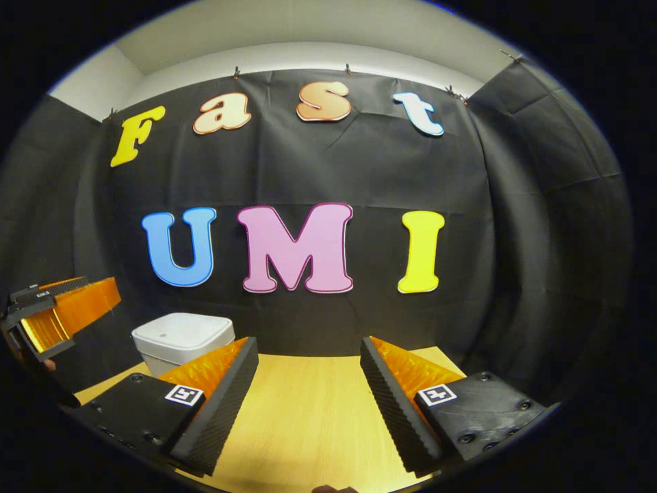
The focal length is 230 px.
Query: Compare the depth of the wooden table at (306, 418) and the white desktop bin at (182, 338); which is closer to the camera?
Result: the white desktop bin
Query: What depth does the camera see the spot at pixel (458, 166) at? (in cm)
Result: 72.0 cm
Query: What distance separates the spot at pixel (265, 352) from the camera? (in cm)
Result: 68.6 cm
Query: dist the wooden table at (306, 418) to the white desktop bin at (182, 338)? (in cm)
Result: 36.7 cm
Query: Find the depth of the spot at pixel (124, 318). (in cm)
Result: 52.5 cm
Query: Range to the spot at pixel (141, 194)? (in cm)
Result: 58.0 cm
